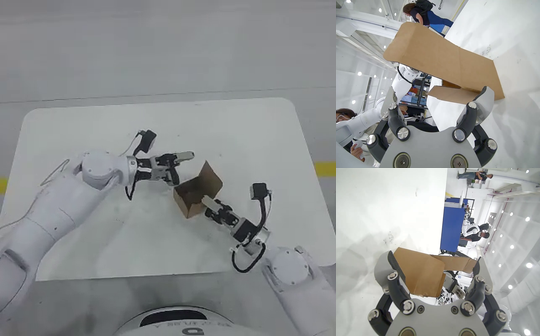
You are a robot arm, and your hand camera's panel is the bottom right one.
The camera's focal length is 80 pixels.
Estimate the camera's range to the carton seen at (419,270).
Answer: 159 mm
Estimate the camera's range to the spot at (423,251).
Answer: 320 mm
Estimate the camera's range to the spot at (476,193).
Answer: 5674 mm
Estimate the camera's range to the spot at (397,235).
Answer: 172 mm
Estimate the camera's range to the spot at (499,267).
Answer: 5514 mm
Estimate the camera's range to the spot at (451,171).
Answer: 2737 mm
